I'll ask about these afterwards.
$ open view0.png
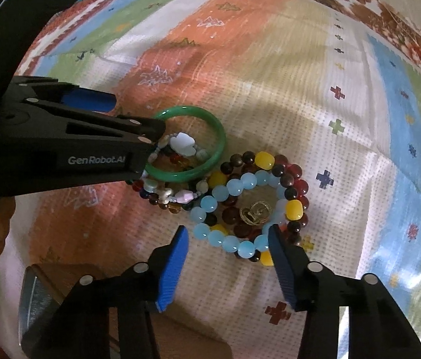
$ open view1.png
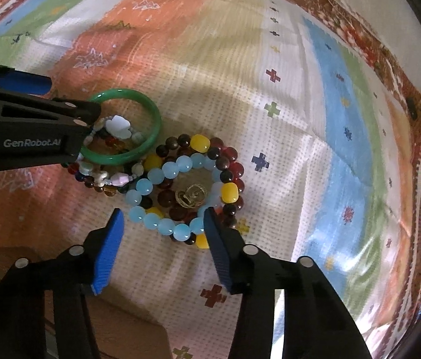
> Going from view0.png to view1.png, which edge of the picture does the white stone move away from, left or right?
Right
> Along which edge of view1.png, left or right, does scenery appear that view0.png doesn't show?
Right
